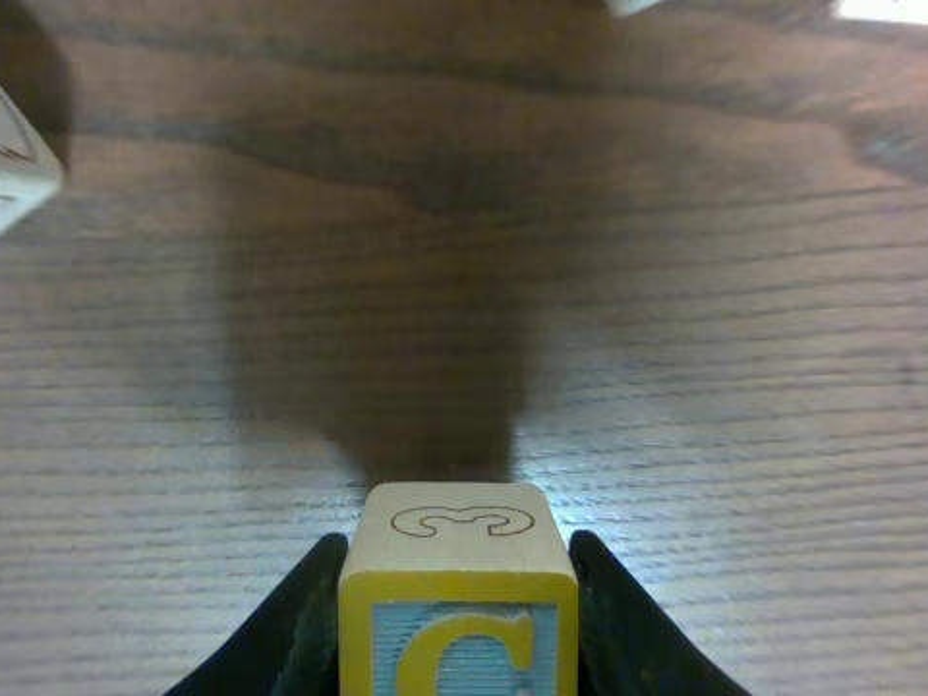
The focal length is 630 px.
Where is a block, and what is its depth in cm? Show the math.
Position in the image: (457, 579)
Opposite edges: (339, 589), (577, 589)
Size in pixels = 577 - 339 = 238 px
True size ≈ 2.8 cm
Distance = focal length × true size / size in pixels = 630 × 2.8 / 238 = 7.4 cm
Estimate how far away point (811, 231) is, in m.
0.12
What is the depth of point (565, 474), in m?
0.12
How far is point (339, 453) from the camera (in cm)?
11.8
